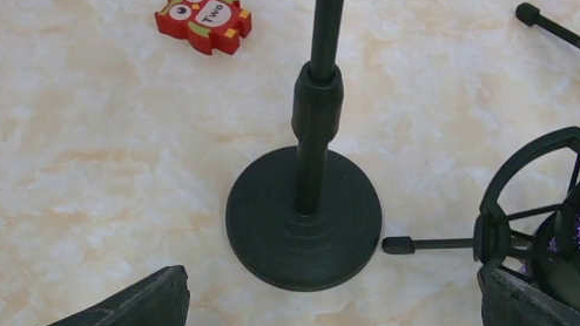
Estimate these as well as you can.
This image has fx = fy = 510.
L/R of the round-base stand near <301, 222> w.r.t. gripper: Left
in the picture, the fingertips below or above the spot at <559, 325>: Above
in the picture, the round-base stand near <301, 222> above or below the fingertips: Above
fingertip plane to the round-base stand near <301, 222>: 13.9 centimetres
